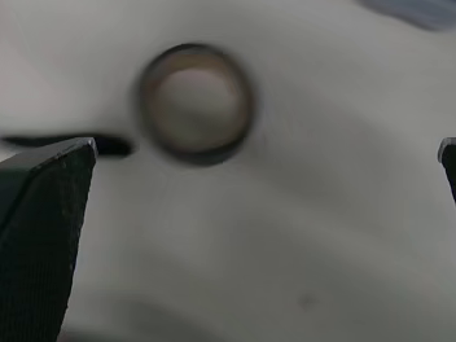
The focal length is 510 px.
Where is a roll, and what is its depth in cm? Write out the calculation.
Position in the image: (192, 104)
Edges: (152, 60), (238, 146)
Size in the image = √((238 − 152)² + (146 − 60)²) = 122 px
Physical size ≈ 4.2 cm
Depth = focal length × physical size ÷ size in the image = 510 × 4.2 ÷ 122 = 17.6 cm
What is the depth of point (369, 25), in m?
0.189
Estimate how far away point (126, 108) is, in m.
0.171
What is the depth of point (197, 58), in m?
0.178
